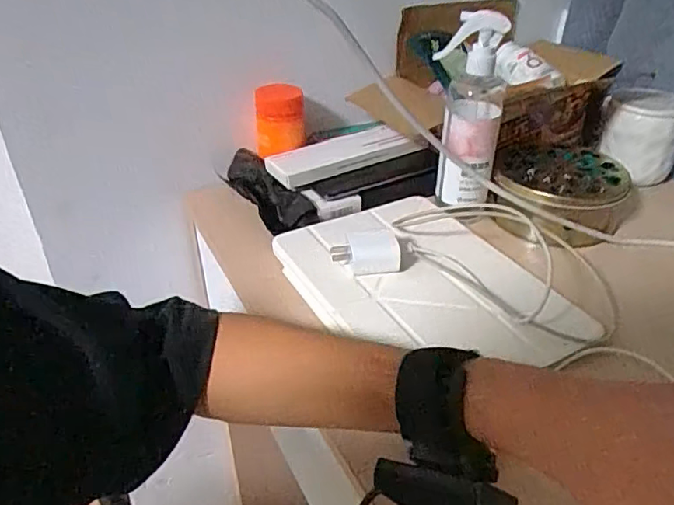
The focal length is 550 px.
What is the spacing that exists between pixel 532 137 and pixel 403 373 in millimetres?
446

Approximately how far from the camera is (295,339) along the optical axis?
313 millimetres

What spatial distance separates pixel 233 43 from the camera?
546mm

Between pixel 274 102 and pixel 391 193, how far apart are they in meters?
0.161

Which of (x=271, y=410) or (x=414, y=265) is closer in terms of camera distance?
(x=271, y=410)

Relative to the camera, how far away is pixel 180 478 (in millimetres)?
879

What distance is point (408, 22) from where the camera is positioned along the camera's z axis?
678mm

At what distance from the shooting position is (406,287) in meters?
0.466

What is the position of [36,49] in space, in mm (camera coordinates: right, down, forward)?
(-358, -243, 676)

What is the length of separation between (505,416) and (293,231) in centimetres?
32.8

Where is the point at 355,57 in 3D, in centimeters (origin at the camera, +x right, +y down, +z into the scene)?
(1.9, -19.8, 55.4)

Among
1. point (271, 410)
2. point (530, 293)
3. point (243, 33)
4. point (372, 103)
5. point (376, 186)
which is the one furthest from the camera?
point (372, 103)

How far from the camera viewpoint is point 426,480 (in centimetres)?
27.1

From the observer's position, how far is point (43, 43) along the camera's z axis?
2.207ft

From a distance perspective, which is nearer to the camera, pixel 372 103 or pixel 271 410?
pixel 271 410

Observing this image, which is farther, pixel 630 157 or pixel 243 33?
pixel 630 157

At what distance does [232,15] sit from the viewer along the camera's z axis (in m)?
0.499

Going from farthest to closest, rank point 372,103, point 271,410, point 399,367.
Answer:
point 372,103 > point 271,410 > point 399,367

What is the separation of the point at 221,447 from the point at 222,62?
1.924 feet

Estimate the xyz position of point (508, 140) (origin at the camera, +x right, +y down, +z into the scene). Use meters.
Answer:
(0.195, -0.128, 0.611)

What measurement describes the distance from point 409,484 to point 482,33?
387 mm

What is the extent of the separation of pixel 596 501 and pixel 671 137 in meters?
0.510

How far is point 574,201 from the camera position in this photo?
0.516 meters
